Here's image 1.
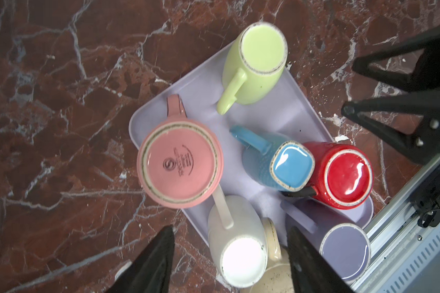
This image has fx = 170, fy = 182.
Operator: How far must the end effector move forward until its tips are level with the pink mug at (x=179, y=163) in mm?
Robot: 86
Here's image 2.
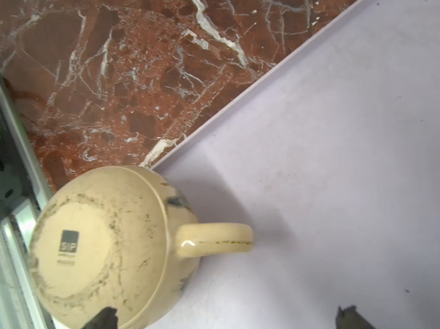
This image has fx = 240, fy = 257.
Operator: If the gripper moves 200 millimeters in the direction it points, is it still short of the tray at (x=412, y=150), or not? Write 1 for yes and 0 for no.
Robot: 0
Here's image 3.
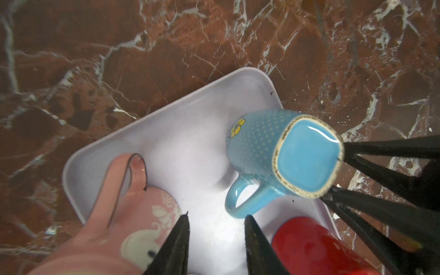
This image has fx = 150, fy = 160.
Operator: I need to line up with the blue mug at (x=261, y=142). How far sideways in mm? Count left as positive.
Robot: -33
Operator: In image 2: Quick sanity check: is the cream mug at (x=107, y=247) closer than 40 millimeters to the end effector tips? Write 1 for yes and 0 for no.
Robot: 0
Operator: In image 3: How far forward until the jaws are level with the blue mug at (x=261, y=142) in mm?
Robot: 40
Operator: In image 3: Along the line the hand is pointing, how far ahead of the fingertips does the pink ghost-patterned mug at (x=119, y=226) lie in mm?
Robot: 9
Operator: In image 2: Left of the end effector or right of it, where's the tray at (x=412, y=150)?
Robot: right
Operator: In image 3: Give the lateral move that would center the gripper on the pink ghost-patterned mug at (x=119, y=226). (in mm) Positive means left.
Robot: 68
